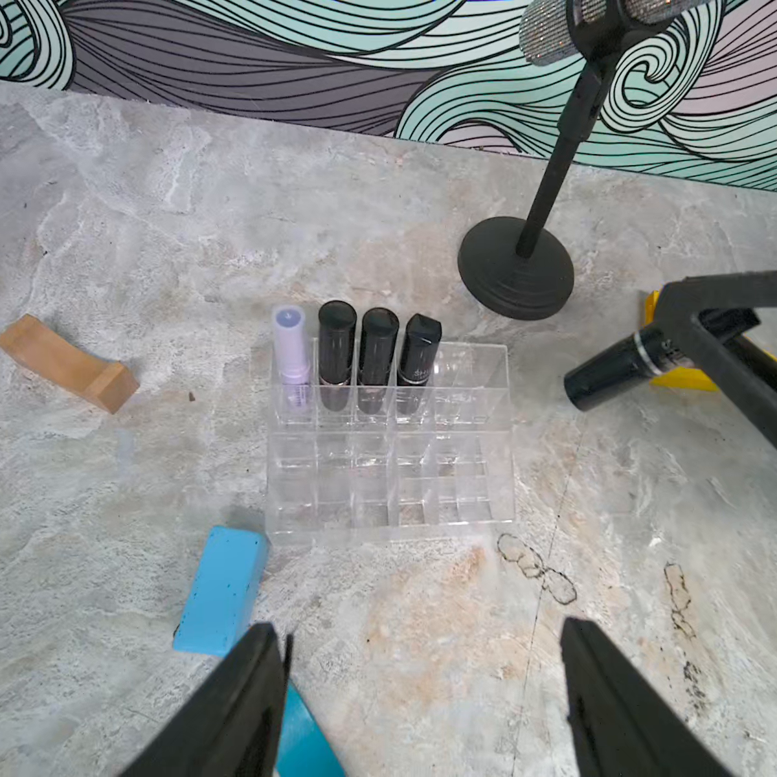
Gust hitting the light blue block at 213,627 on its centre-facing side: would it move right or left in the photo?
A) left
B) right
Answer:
A
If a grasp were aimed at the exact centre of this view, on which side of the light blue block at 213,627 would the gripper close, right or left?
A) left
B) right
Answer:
B
